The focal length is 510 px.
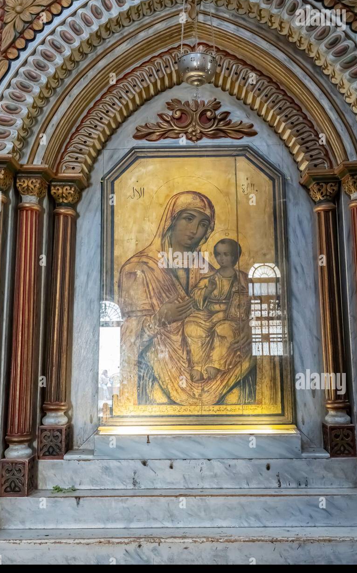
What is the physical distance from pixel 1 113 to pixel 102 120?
3.31 feet

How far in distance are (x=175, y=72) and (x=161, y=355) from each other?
2952mm

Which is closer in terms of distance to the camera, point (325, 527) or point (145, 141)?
point (325, 527)

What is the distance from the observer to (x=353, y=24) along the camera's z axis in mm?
4876

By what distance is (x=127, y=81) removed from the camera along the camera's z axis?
17.5 ft

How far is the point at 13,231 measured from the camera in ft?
16.1

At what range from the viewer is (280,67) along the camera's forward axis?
5.15 m

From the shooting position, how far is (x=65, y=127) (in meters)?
5.16

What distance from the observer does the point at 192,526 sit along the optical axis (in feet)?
14.5

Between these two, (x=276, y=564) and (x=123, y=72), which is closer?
(x=276, y=564)

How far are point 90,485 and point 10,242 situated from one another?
2353 mm

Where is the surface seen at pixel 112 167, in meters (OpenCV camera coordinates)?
(-0.70, -1.27, 5.46)

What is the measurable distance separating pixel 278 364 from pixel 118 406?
1.64 meters

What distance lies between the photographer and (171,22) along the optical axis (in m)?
5.22

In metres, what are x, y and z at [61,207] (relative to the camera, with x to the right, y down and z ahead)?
(-1.19, -0.80, 5.22)

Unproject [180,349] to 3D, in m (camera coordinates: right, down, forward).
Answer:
(0.02, 0.63, 5.15)

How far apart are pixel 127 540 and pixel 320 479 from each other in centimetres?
179

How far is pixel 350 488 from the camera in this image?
4.62m

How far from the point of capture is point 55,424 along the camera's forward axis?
4896 millimetres

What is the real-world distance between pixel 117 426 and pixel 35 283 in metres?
1.60
